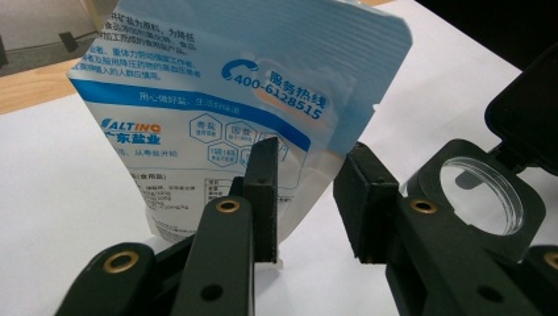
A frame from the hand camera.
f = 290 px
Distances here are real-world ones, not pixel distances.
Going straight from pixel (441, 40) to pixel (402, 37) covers 476 mm.
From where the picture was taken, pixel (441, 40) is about 460 mm away.
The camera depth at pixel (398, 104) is 350 mm.
